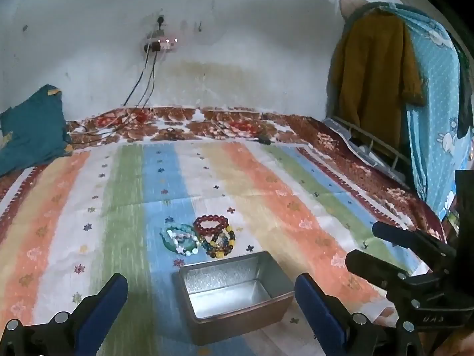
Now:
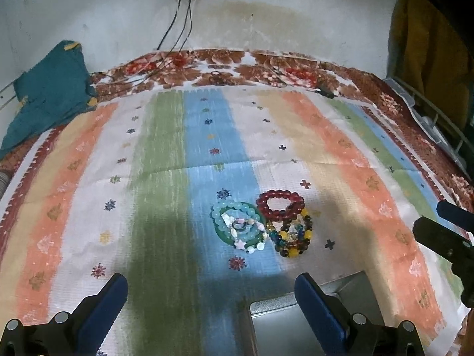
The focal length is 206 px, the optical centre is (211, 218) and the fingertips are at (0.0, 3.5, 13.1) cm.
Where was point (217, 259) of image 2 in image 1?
[164, 260]
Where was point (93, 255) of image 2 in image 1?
[75, 260]
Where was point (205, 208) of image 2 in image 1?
[156, 229]
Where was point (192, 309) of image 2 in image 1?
[147, 293]
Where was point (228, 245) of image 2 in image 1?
[172, 251]
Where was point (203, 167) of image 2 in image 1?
[155, 203]
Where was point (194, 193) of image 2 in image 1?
[149, 220]
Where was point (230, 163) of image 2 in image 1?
[175, 199]
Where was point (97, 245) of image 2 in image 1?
[77, 254]
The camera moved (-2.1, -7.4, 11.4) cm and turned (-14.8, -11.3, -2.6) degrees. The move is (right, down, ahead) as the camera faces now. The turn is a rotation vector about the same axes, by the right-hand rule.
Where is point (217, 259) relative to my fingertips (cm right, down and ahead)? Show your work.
Match in image 1: (164, 260)
Lens distortion: small
Without the rotation = (164, 260) rotated by (14.8, 11.3, 2.6) degrees = (205, 205)
Shift in y = 205 - 259 = -54 px
Pixels from centre = 205 - 218 = -13 px
Depth = (focal length * move down - pixels from centre * move ahead) / shift = (206 * (-7.4) - (-13) * 11.4) / (-54) = (-1524.4 - (-148.2)) / (-54) = -1376.2 / (-54) = 25.5 cm
Right of the camera = (x - centre x) * depth / focal length = (217 - 211) * 25.5 / 206 = 0.7 cm
Down from the camera = (y - centre y) * depth / focal length = (259 - 218) * 25.5 / 206 = 5.1 cm
From the fingertips = (right, down, depth) - fingertips = (0.7, 5.1, 25.5) - (0.0, 3.5, 13.1) = (0.7, 1.6, 12.4) cm
Would the fingertips close on that exact spot? no
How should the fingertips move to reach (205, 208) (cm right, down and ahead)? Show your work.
Match in image 1: (156, 229)
Lens distortion: small
Without the rotation = (156, 229) rotated by (14.8, 11.3, 2.6) degrees = (198, 174)
Shift in y = 174 - 208 = -34 px
Pixels from centre = 174 - 218 = -44 px
Depth = (focal length * move down - pixels from centre * move ahead) / shift = (206 * (-7.4) - (-44) * 11.4) / (-34) = (-1524.4 - (-501.6)) / (-34) = -1022.8 / (-34) = 30.1 cm
Right of the camera = (x - centre x) * depth / focal length = (205 - 211) * 30.1 / 206 = -0.9 cm
Down from the camera = (y - centre y) * depth / focal length = (208 - 218) * 30.1 / 206 = -1.5 cm
From the fingertips = (right, down, depth) - fingertips = (-0.9, -1.5, 30.1) - (0.0, 3.5, 13.1) = (-0.9, -5.0, 17.0) cm
Would the fingertips close on that exact spot? no
